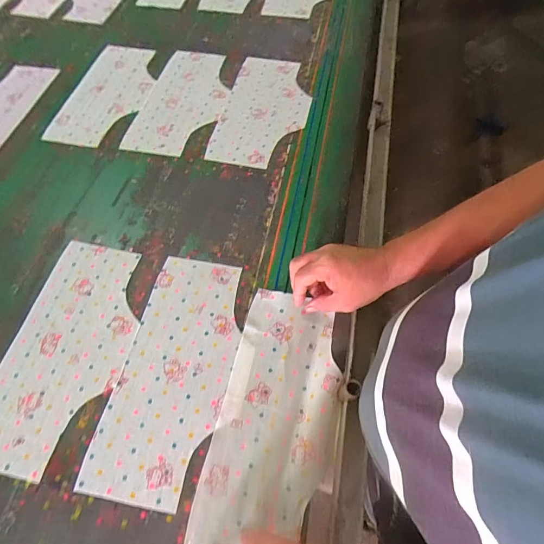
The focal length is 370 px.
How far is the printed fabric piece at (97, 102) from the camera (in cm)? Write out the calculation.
Edge pixels: (143, 49), (73, 145)
Physical size: about 25.4 cm
Apparent size = sqrt((143 - 73)^2 + (145 - 49)^2) = 119 px
Distance from the camera = focal length * physical size / apparent size = 370 * 25.4 / 119 = 79.0 cm
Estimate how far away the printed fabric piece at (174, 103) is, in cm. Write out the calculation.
Edge pixels: (214, 54), (155, 154)
Physical size: about 24.1 cm
Apparent size = sqrt((214 - 155)^2 + (154 - 54)^2) = 116 px
Distance from the camera = focal length * physical size / apparent size = 370 * 24.1 / 116 = 76.9 cm
